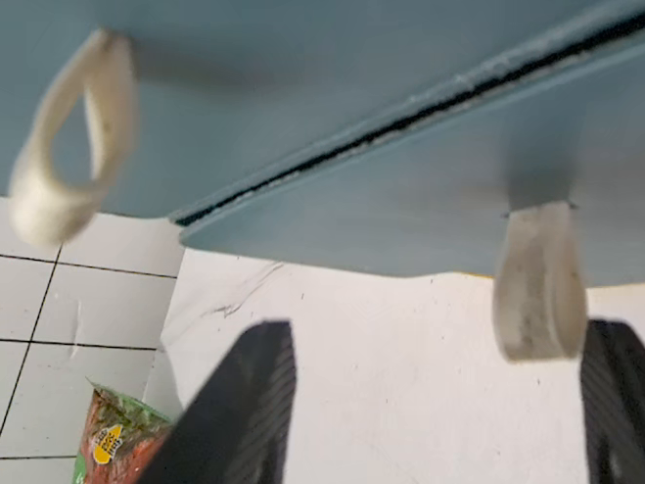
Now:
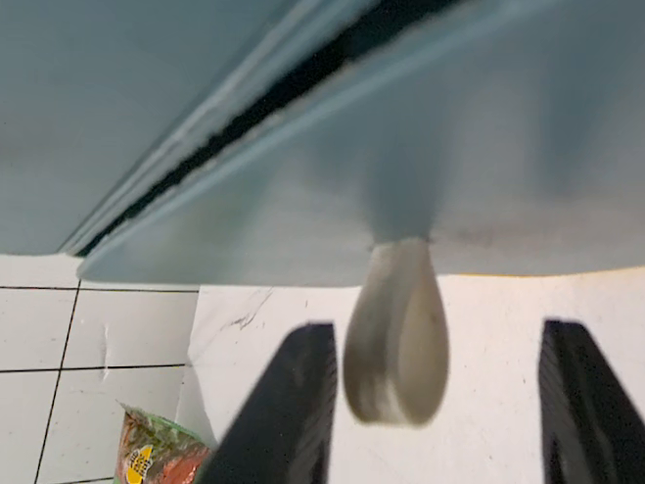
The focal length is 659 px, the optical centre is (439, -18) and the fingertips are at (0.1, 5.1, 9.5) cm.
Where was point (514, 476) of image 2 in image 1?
[523, 471]
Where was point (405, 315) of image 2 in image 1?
[556, 267]
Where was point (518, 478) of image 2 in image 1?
[527, 473]
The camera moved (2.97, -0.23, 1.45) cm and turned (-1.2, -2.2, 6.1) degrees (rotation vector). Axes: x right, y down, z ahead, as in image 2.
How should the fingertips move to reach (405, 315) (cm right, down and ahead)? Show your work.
In image 1: (556, 267)
Lens distortion: small
Without the rotation = (556, 267) rotated by (1.2, 2.2, -6.1) degrees = (610, 238)
Shift in x = 610 - 405 = 205 px
Pixels from centre = 610 - 439 = 171 px
Depth = (focal length * move right - pixels from centre * move ahead) / shift = (659 * 2.97 - 171 * 1.45) / 205 = (1957.23 - 247.95) / 205 = 1709.28 / 205 = 8.3 cm
Right of the camera ~ -0.4 cm
Down from the camera ~ 3.9 cm
From the fingertips = (right, down, depth) - fingertips = (-0.4, 3.9, 8.3) - (0.1, 5.1, 9.5) = (-0.5, -1.2, -1.2) cm
Is that point where the fingertips would close? maybe
